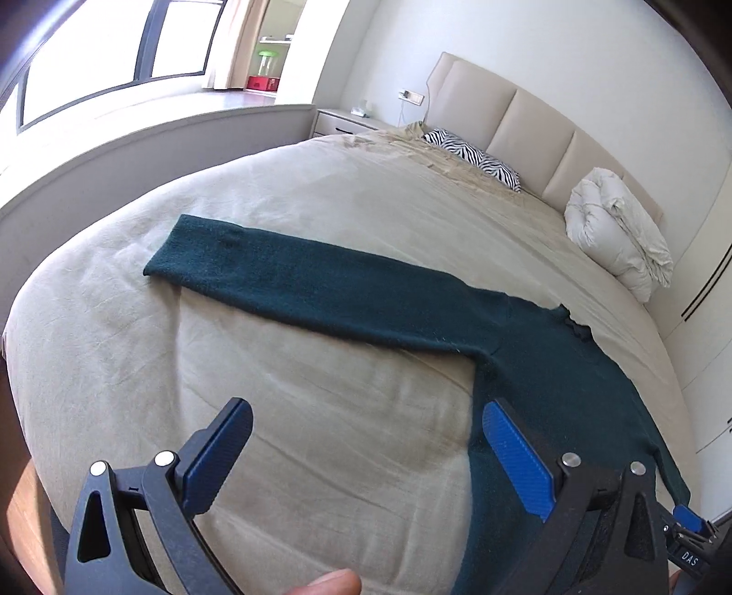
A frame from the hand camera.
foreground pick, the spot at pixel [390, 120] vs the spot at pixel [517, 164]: the spot at pixel [517, 164]
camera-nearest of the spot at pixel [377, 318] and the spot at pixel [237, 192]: the spot at pixel [377, 318]
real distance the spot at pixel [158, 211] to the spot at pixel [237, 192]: 13.9 cm
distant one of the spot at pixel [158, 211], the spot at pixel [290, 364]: the spot at pixel [158, 211]
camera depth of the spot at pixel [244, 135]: 122.5 cm
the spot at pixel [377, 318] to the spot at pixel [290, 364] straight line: 10.5 cm
